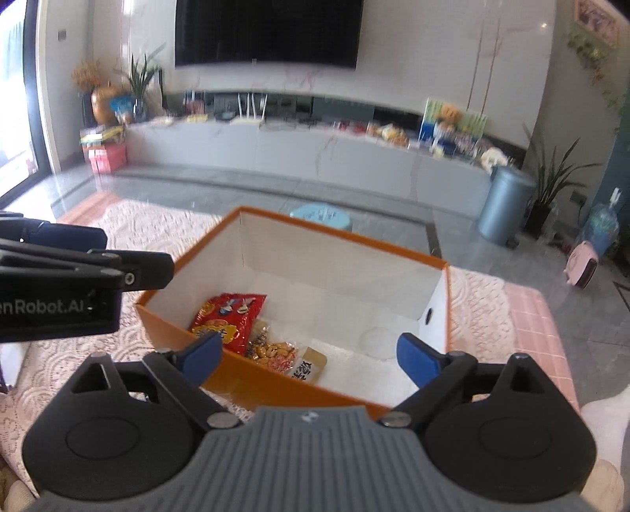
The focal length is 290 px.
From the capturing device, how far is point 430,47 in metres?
1.211

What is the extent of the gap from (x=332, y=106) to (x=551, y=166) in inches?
57.54

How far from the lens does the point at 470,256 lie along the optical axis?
1266 mm

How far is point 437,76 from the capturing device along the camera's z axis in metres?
1.315

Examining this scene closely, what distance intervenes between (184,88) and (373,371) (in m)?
2.177

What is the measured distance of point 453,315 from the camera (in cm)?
42.4

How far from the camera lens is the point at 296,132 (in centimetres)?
150.8

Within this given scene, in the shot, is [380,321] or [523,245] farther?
[523,245]

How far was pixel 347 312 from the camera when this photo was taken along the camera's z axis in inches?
16.13

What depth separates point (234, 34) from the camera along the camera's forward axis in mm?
1299

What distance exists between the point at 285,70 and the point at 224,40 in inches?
17.28

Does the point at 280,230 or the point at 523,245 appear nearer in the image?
the point at 280,230

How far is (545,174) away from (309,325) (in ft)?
6.316

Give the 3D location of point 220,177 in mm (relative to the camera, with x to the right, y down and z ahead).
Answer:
(-561, -540, 1670)

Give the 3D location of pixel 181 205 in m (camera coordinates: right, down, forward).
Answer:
(-0.693, -0.321, 1.424)

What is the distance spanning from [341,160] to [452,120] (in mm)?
707

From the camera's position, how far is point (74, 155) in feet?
6.313

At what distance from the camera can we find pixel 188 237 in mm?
523

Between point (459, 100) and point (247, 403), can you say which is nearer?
point (247, 403)

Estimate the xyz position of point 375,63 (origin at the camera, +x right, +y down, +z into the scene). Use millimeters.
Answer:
(349, -1152, 1360)

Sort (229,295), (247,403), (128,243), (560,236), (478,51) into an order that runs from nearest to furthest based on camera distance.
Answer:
(247,403)
(229,295)
(128,243)
(478,51)
(560,236)

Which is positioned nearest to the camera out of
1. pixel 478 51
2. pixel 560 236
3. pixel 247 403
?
pixel 247 403

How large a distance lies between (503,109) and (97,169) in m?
2.843
